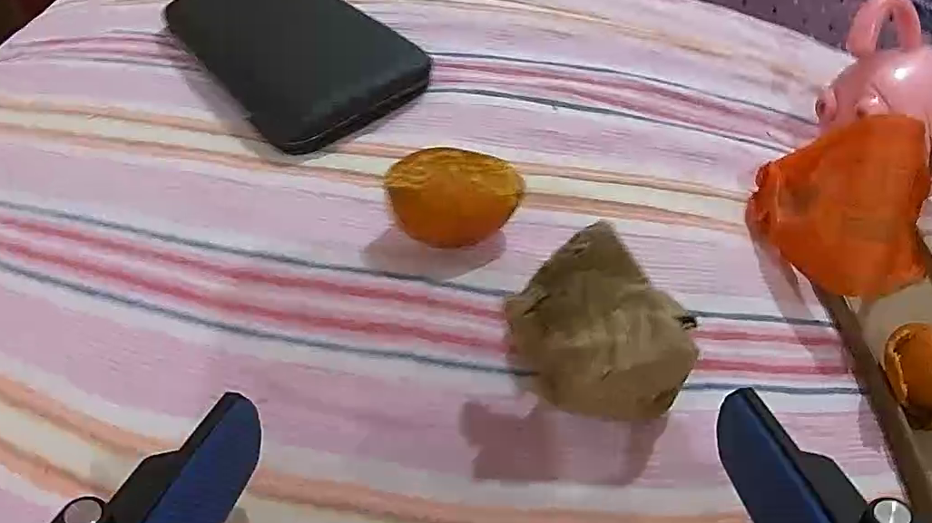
From the camera's view, to reach the pink cartoon mug seen at <907, 101>, which way must the orange peel seen at <454, 196> travel horizontally? Right
is the orange peel seen at <454, 196> more than 8 centimeters across No
Versus the orange plastic bag seen at <848, 218>, is the black phone-like case seen at <295, 69> further right or further left in the image? Left
The crumpled brown paper wad seen at <599, 332> is fixed. To meet it, should the pink cartoon mug seen at <907, 101> go farther from the camera or closer to the camera? Reply with one of those two words. Closer
Does the black phone-like case seen at <295, 69> need to move down or up in the image so that it reaches the orange peel seen at <454, 196>? Down
In relation to the black phone-like case seen at <295, 69>, is the crumpled brown paper wad seen at <599, 332> right or left in the image? Right
